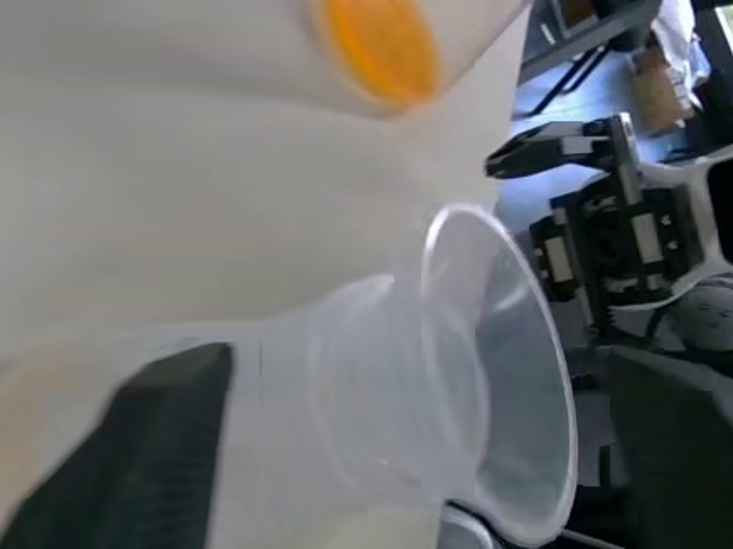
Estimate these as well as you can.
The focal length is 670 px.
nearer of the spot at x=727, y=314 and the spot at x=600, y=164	the spot at x=600, y=164
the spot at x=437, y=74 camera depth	0.374 meters
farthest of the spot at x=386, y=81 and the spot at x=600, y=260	the spot at x=386, y=81
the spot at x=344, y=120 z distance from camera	0.321 meters
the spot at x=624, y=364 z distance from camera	0.097 meters
